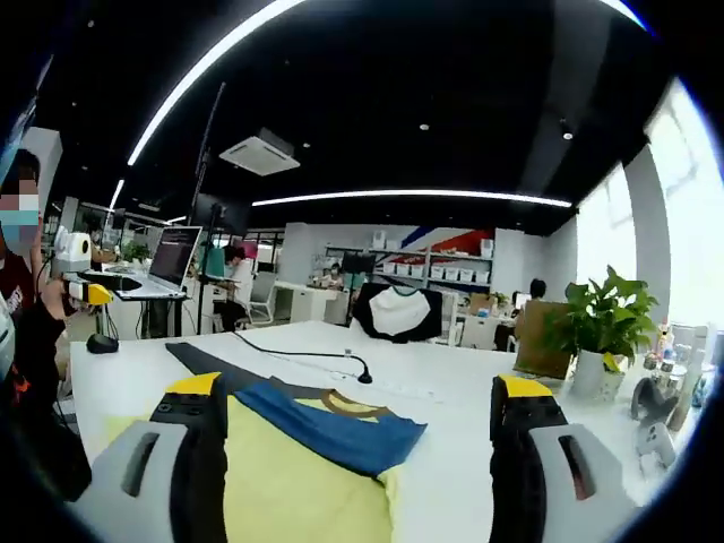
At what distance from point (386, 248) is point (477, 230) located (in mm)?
2237

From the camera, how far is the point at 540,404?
6.3cm

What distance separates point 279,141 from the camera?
9.237ft

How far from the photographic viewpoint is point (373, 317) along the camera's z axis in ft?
3.926

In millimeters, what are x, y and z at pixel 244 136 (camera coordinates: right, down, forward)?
(-1636, -1921, 2724)

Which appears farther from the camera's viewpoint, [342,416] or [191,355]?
[191,355]

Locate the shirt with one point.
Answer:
(283, 475)

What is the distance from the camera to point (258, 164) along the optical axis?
3.164 metres

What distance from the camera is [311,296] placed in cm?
360.1

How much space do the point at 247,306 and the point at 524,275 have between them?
5.078 metres

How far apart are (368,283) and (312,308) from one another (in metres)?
2.431

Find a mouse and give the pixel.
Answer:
[102,343]

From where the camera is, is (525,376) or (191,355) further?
(525,376)

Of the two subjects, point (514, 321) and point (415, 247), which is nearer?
point (514, 321)

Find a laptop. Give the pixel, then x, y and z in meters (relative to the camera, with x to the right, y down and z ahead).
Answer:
[175,258], at (-0.693, -0.046, 0.704)

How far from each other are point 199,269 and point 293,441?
194.5cm

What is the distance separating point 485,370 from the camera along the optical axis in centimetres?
66.8

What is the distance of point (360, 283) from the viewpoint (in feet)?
13.799

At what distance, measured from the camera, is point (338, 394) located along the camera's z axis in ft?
1.496

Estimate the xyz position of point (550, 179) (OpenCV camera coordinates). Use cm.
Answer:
(288.5, -138.4, 254.2)
